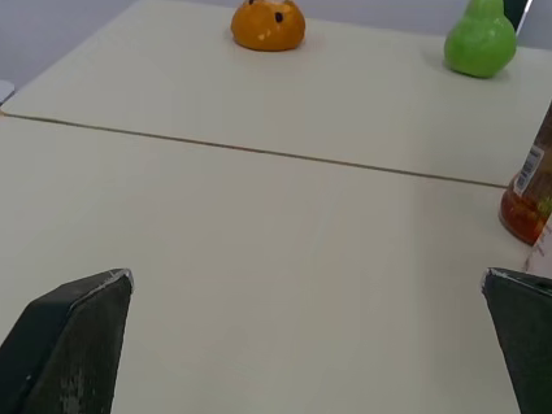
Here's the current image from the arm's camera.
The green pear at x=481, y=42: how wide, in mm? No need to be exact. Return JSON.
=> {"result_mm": 69}
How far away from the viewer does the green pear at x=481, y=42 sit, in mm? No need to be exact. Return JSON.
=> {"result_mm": 537}
